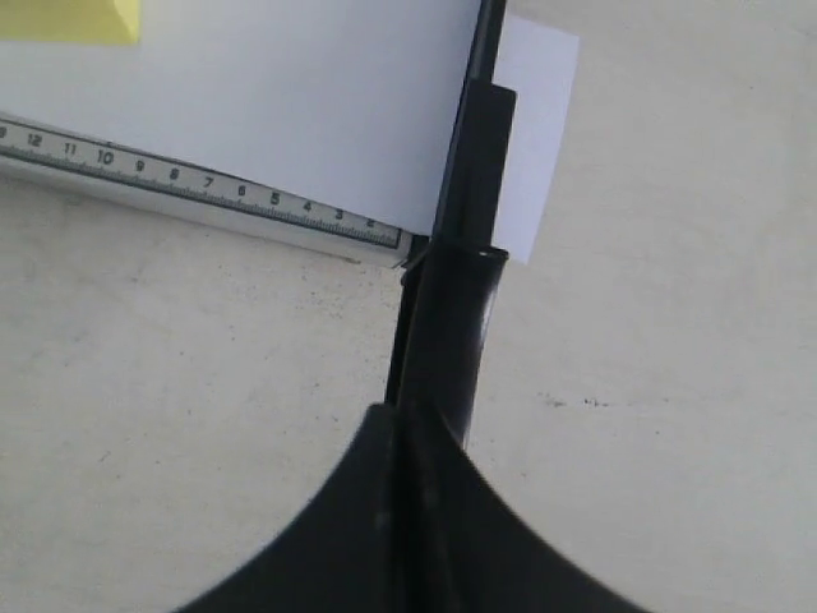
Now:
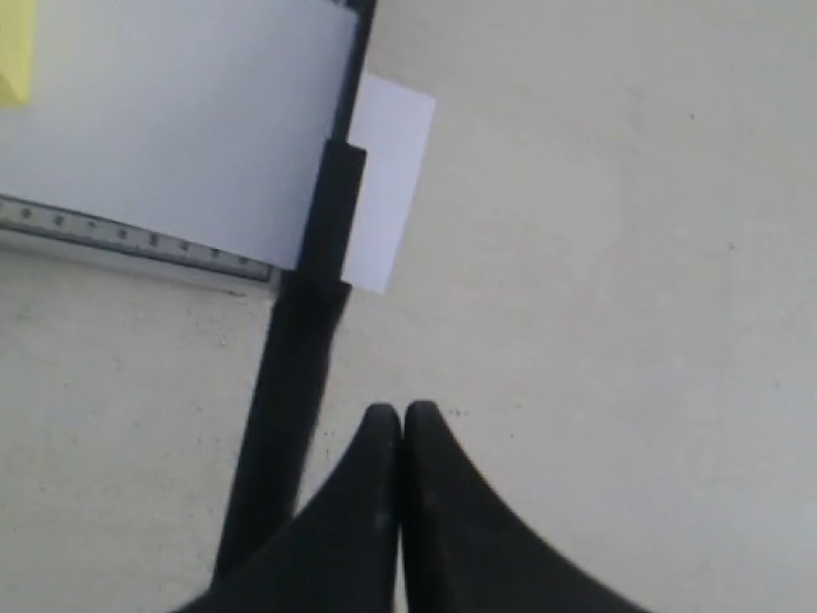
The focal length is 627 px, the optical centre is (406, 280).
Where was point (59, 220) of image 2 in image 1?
[174, 173]
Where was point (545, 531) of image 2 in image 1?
[700, 540]
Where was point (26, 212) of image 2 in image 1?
[139, 164]
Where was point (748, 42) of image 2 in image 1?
out of view
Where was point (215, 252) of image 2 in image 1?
[339, 213]
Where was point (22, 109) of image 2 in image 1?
[133, 49]
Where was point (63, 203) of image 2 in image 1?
[177, 155]
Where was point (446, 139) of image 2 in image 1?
[592, 83]
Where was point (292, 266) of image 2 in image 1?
[429, 228]
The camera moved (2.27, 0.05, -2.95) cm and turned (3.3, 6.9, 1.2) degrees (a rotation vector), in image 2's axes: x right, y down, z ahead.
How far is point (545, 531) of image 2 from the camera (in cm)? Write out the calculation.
Same point in image 1: (700, 540)
Lens distortion: small
Without the rotation = (700, 540) rotated by (-3.3, -6.9, -1.2) degrees = (624, 564)
Parallax in x = 624 - 545 = 79 px
Pixels from centre = 624 - 406 = 218 px
Depth = (focal length · move right - pixels from centre · move ahead) / parallax = (627 · 2.27 - 218 · (-2.95)) / 79 = (1423.29 - (-643.1)) / 79 = 2066.39 / 79 = 26.2 cm
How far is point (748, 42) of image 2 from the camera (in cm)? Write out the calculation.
Same point in image 1: out of view, so can't triangulate
Estimated depth ≈ 33.4 cm
